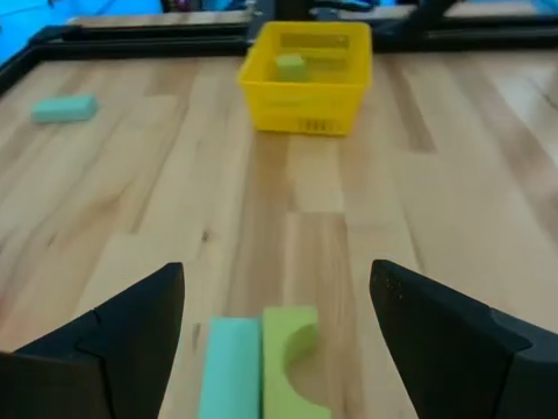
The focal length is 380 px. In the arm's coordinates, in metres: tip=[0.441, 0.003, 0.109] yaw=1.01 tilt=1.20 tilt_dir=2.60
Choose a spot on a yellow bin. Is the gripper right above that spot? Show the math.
Yellow bin: at (308, 58)
Spot straight below the gripper: (275, 400)
Error right in the picture ≈ 0.065 m
Error up in the picture ≈ 0.382 m
Picture right, in the arm's axes = (cos(yaw), sin(yaw)) = (cos(1.01), sin(1.01)) = (0.532, 0.847)
Picture up, in the arm's axes = (-sin(yaw), cos(yaw)) = (-0.847, 0.532)
Move = error right × picture right + error up × picture up = 0.065 × (0.532, 0.847) + 0.382 × (-0.847, 0.532) = (-0.289, 0.258) m
New position = tip + move = (0.441, 0.003) + (-0.289, 0.258) = (0.152, 0.261) m
Distance to move = √((-0.289)² + 0.258²) = 0.387 m
Lined up (within 0.02 m)? 0.387 ≥ 0.02, so no
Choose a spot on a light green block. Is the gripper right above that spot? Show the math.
Light green block: at (287, 354)
Spot straight below the gripper: (275, 400)
Error right in the picture ≈ 0.008 m
Error up in the picture ≈ 0.024 m
Picture right, in the arm's axes = (cos(yaw), sin(yaw)) = (cos(1.01), sin(1.01)) = (0.532, 0.847)
Picture up, in the arm's axes = (-sin(yaw), cos(yaw)) = (-0.847, 0.532)
Move = error right × picture right + error up × picture up = 0.008 × (0.532, 0.847) + 0.024 × (-0.847, 0.532) = (-0.016, 0.020) m
New position = tip + move = (0.441, 0.003) + (-0.016, 0.020) = (0.425, 0.023) m
Distance to move = √((-0.016)² + 0.020²) = 0.026 m
Lined up (within 0.02 m)? 0.026 ≥ 0.02, so no
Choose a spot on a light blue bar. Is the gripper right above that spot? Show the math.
Light blue bar: at (229, 367)
Spot straight below the gripper: (275, 400)
Error right in the picture ≈ -0.022 m
Error up in the picture ≈ 0.023 m
Picture right, in the arm's axes = (cos(yaw), sin(yaw)) = (cos(1.01), sin(1.01)) = (0.532, 0.847)
Picture up, in the arm's axes = (-sin(yaw), cos(yaw)) = (-0.847, 0.532)
Move = error right × picture right + error up × picture up = -0.022 × (0.532, 0.847) + 0.023 × (-0.847, 0.532) = (-0.031, -0.006) m
New position = tip + move = (0.441, 0.003) + (-0.031, -0.006) = (0.410, -0.003) m
Distance to move = √((-0.031)² + (-0.006)²) = 0.032 m
Lined up (within 0.02 m)? 0.032 ≥ 0.02, so no
